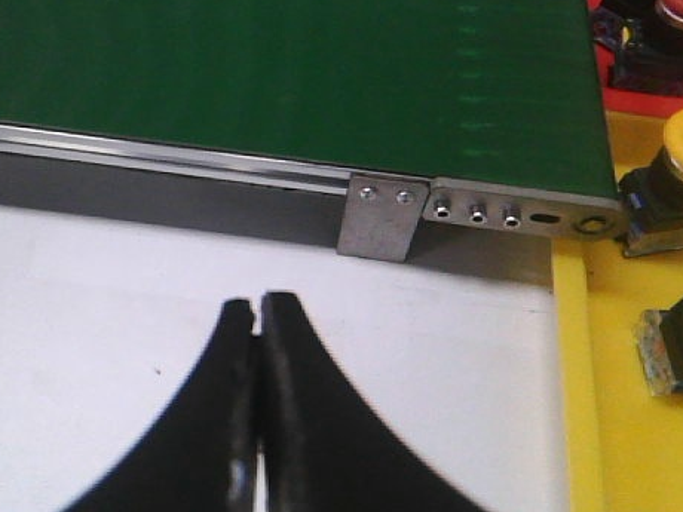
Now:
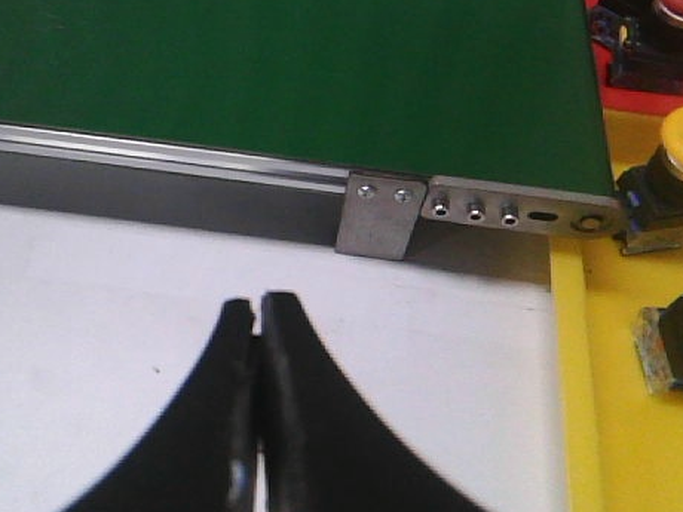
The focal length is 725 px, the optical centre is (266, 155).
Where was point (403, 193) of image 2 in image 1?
[404, 195]
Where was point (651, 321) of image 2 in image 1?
[653, 323]
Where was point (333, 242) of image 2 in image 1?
[334, 243]
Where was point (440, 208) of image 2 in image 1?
[442, 210]
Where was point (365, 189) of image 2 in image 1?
[367, 190]
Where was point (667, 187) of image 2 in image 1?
[669, 189]
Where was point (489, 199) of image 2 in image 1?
[491, 201]
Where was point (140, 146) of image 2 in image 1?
[138, 147]
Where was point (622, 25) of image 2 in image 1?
[624, 27]
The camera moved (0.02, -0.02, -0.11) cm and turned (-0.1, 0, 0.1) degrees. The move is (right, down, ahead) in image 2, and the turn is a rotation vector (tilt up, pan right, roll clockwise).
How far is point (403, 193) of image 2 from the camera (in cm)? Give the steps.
Same point in image 1: (404, 195)
Lens distortion: small
Corrected for the turn = (404, 195) rotated by (0.1, 0, -0.1) degrees = (404, 193)
Disparity in x = 404 - 403 = 1 px, too small to triangulate
Estimated depth ≈ 30.8 cm
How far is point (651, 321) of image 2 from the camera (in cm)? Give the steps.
Same point in image 1: (653, 323)
Lens distortion: small
Corrected for the turn = (653, 323) rotated by (0.1, 0, -0.1) degrees = (653, 321)
Disparity in x = 653 - 651 = 2 px, too small to triangulate
Estimated depth ≈ 31.9 cm
